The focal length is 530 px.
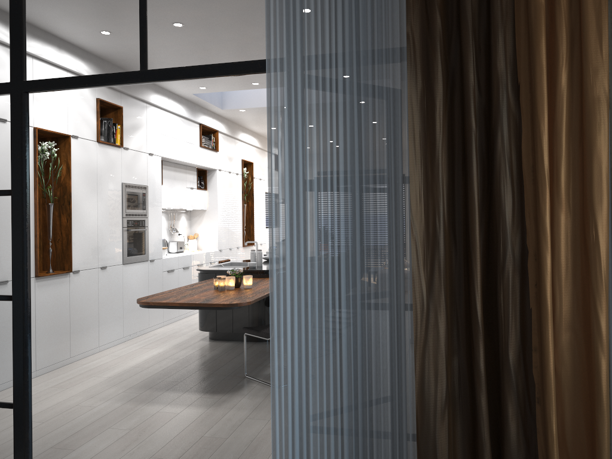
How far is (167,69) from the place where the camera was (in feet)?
7.81

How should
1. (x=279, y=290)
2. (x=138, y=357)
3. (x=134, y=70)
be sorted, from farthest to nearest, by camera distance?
(x=138, y=357) > (x=134, y=70) > (x=279, y=290)

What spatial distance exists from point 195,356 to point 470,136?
4.74 meters

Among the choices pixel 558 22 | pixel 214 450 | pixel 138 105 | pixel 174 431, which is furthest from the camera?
pixel 138 105

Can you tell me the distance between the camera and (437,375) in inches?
66.9

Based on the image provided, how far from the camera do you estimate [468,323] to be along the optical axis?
68.5 inches

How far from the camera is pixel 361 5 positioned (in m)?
1.92

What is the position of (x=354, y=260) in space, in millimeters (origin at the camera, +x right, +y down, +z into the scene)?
(176, 166, 1942)

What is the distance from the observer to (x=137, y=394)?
4.50 m

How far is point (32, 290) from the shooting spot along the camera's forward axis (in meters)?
5.03

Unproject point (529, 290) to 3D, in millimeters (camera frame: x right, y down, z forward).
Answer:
(734, 245, 1743)

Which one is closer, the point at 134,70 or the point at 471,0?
the point at 471,0

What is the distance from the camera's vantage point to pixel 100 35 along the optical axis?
247 cm

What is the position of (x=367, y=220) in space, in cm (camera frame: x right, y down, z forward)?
(22, 2, 193)

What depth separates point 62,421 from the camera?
3.91 meters

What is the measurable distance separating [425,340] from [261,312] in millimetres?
4667

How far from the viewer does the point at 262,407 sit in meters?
4.13

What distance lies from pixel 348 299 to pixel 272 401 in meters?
0.49

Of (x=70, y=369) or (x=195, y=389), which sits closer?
(x=195, y=389)

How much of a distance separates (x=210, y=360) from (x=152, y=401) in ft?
4.23

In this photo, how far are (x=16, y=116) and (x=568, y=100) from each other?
95.0 inches

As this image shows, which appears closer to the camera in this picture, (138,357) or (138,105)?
(138,357)

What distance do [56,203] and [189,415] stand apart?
287cm
